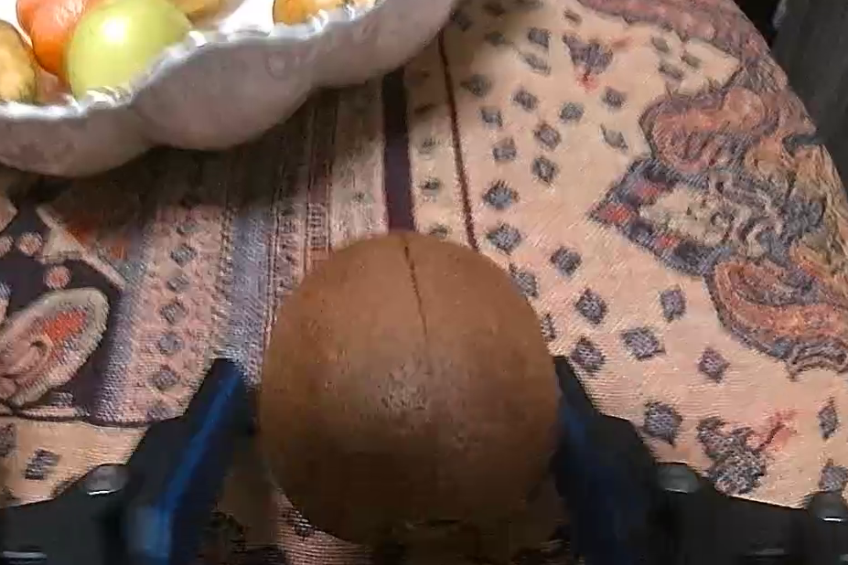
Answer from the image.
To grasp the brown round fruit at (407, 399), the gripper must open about 0.052 metres.
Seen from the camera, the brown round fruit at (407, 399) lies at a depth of 0.083 metres.
